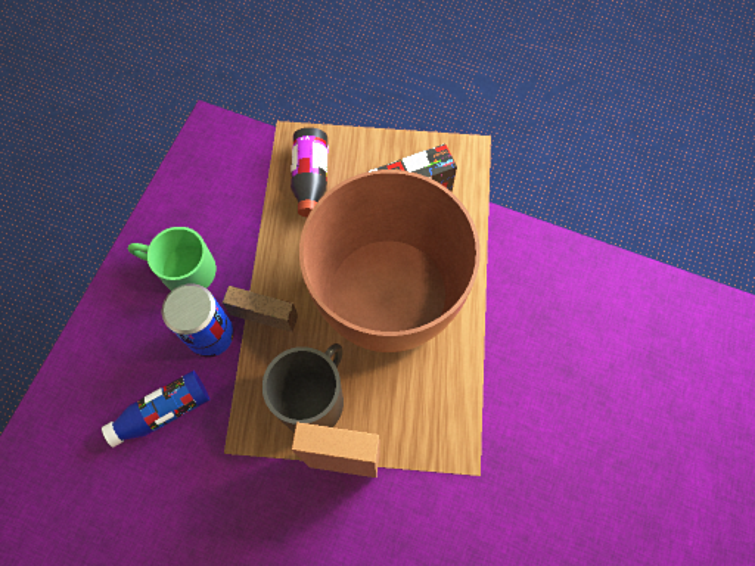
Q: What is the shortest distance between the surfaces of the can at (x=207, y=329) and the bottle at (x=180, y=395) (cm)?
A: about 2.5 cm
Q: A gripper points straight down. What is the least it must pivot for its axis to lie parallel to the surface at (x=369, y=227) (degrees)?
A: about 14 deg
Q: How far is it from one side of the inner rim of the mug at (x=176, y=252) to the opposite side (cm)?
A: about 7.2 cm
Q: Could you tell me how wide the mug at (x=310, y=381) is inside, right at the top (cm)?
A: about 8.2 cm
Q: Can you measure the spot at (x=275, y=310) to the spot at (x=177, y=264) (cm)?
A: about 18.3 cm
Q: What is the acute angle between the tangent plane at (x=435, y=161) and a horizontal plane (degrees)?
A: about 0 deg
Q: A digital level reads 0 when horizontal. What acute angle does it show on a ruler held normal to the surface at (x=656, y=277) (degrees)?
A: about 90 deg
